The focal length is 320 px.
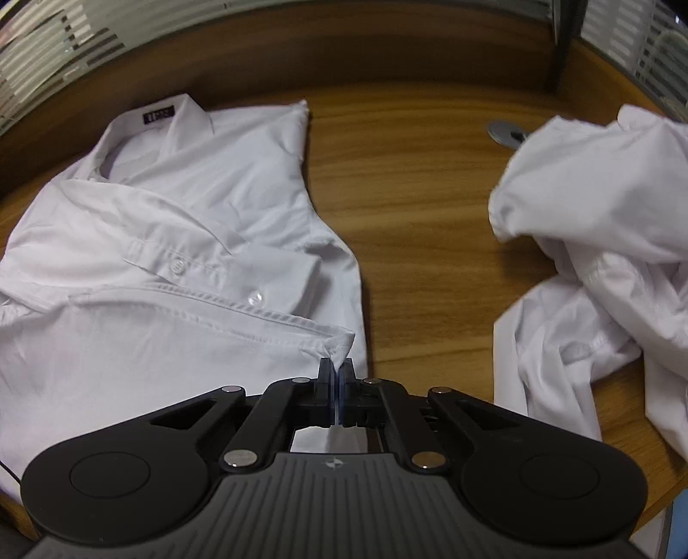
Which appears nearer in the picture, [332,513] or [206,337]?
[332,513]

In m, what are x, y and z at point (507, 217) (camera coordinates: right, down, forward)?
(0.135, -0.052, 0.214)

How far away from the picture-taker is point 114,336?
225mm

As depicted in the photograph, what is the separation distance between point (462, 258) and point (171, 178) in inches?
12.65

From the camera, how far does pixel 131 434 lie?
0.063 meters

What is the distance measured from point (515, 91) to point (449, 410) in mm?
524

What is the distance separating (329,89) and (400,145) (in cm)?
16.0

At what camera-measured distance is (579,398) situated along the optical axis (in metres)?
0.139

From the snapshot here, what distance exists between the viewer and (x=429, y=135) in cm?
34.0

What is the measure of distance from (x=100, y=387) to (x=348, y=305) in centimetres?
22.0

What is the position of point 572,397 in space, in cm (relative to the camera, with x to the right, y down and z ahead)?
(14.2, 6.6, 13.9)

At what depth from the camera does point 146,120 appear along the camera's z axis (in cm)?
40.2

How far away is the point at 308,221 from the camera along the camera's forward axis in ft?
0.889

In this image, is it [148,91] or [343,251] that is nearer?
[343,251]

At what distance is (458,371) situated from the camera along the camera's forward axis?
0.698ft

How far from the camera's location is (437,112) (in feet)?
1.194

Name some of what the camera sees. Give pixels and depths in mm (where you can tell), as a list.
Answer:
- wooden desk (422, 207): 287 mm
- button placket (340, 342)
- small metal disc (501, 129): 339 mm

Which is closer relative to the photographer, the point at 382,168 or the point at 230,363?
the point at 230,363
